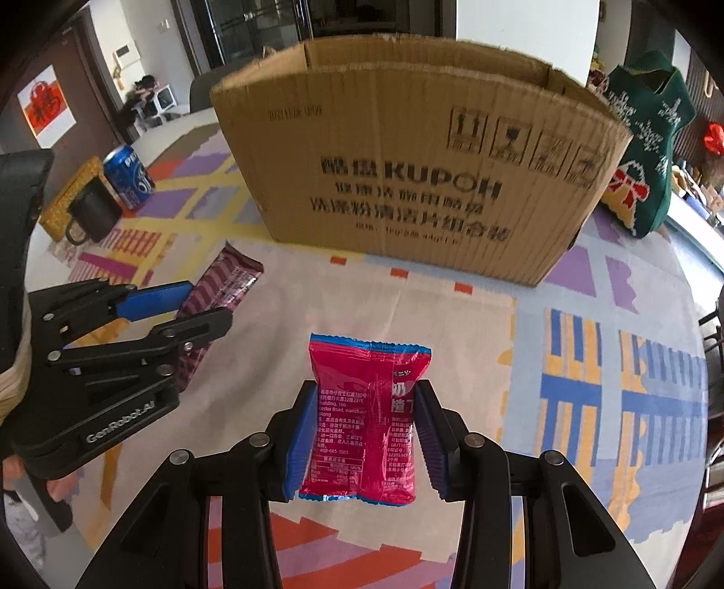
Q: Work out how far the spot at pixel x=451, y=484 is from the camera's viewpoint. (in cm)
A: 6.1 centimeters, roughly.
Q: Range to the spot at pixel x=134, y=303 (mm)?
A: It's roughly 121 millimeters from the lens.
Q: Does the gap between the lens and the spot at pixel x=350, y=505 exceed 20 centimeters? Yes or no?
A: No
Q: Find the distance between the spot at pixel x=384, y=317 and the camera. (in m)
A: 0.195 meters from the camera.
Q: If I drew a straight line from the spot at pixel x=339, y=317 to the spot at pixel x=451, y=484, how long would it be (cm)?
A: Approximately 14.9 centimeters.
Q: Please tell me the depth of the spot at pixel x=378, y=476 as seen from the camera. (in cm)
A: About 9.8 centimeters from the camera.
